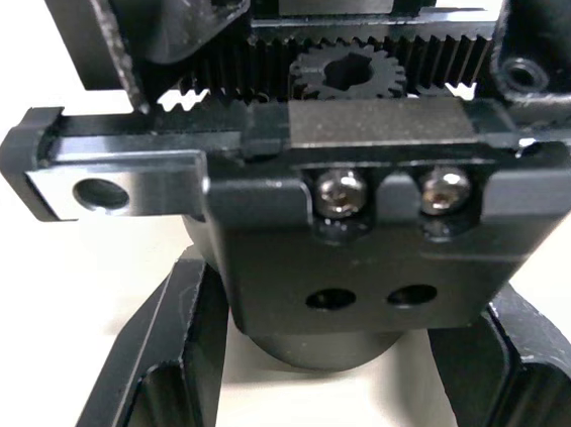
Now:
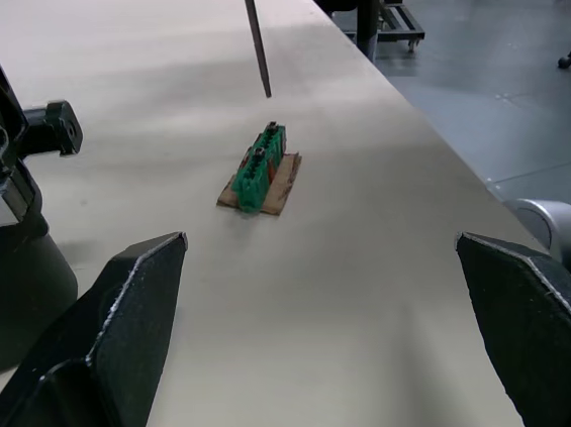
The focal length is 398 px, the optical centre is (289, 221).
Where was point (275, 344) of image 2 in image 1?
out of view
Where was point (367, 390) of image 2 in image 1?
out of view
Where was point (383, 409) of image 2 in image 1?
out of view
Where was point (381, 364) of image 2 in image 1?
out of view
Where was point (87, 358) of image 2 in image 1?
on the gripper
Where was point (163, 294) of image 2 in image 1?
on the gripper
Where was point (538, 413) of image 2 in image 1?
on the gripper
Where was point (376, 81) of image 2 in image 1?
out of view
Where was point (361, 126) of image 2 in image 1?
out of view
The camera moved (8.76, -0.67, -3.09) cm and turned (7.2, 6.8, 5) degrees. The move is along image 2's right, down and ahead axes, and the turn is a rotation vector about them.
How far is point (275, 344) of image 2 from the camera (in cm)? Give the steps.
In image 1: out of view, so can't triangulate
Depth ≈ 12.3 cm
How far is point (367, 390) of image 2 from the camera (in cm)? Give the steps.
In image 1: out of view, so can't triangulate
Depth ≈ 11.2 cm
